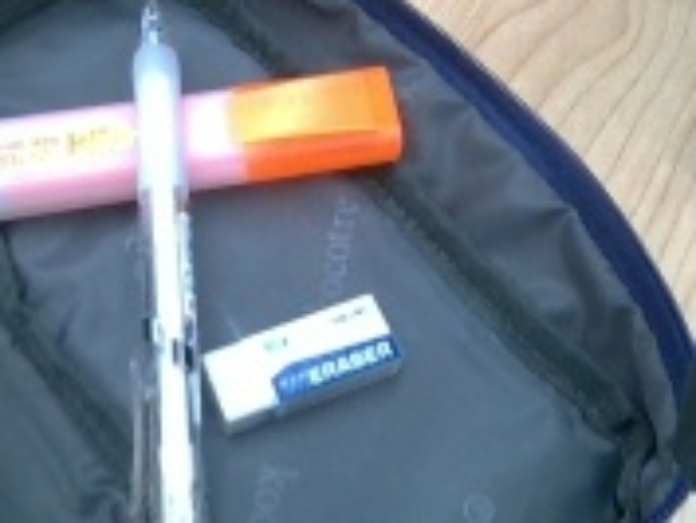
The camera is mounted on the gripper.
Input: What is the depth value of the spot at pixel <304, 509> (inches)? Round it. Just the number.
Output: 7
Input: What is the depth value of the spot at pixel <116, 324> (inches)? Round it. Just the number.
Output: 8
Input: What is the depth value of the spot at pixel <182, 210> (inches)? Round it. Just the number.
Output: 8
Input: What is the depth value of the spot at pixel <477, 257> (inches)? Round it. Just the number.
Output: 9
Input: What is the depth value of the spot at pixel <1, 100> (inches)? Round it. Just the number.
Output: 9
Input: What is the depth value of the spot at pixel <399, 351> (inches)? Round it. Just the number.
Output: 8
